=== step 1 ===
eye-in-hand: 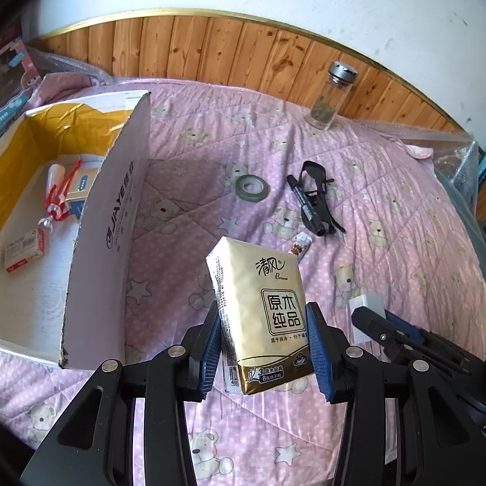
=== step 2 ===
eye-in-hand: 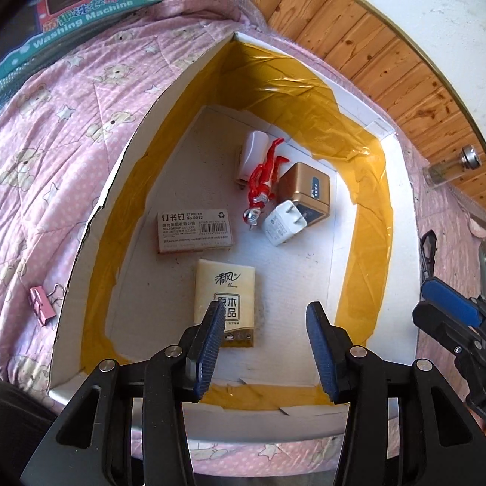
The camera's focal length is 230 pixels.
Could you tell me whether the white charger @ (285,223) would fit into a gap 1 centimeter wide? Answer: No
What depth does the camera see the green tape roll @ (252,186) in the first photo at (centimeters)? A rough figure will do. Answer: 34 centimeters
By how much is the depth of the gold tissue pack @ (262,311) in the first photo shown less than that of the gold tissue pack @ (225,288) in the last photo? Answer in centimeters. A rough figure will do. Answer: 9 centimeters
